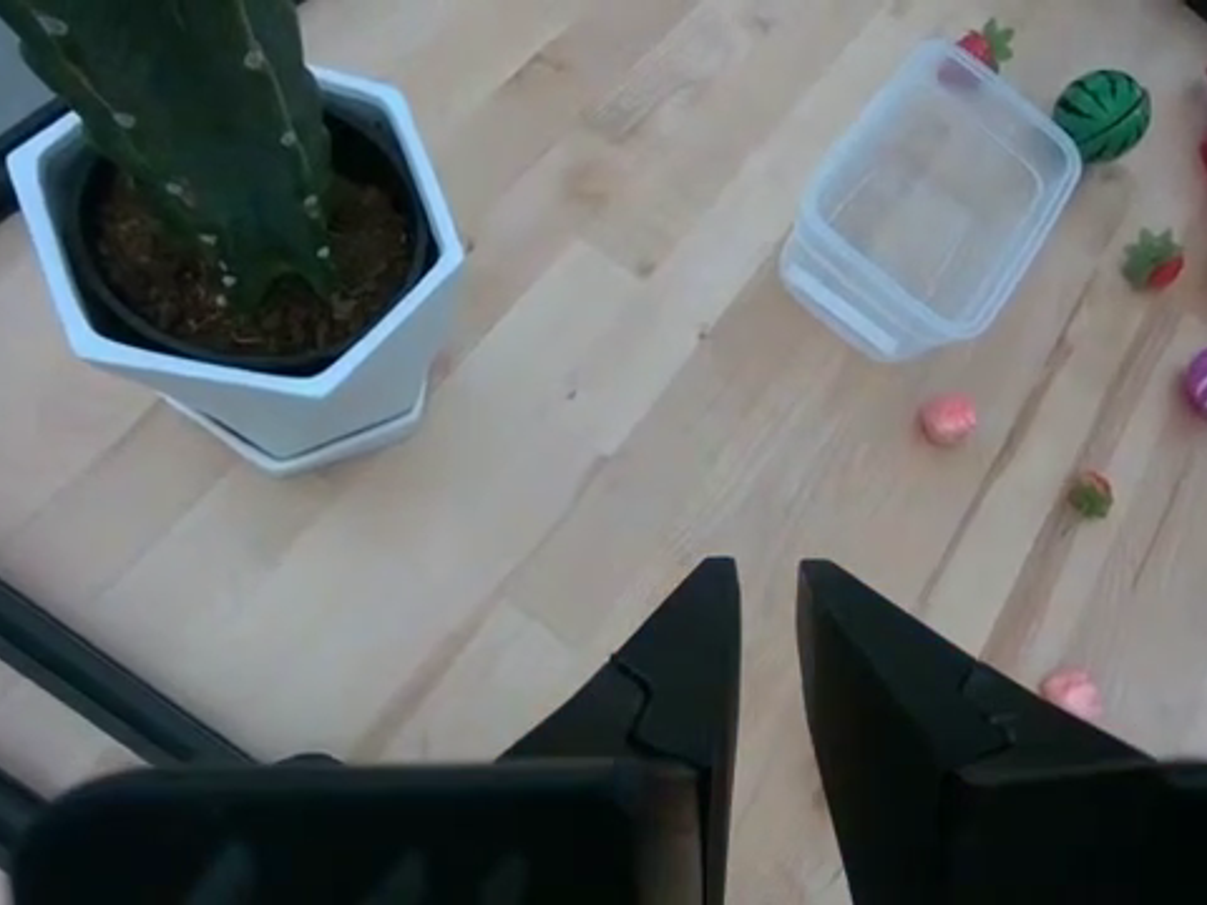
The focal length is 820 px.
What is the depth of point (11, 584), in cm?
34.8
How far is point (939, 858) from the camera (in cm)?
6.1
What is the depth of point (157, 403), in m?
0.382
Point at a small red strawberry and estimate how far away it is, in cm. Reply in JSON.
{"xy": [1155, 260], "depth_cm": 56.1}
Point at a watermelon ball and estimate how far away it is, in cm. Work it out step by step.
Position in the image: (1105, 104)
Edge pixels: (1081, 79), (1130, 146)
Apparent size = sqrt((1130 - 1081)^2 + (146 - 79)^2) = 83 px
Physical size ≈ 5.7 cm
Distance from the camera = focal length * physical size / apparent size = 820 * 5.7 / 83 = 56.3 cm
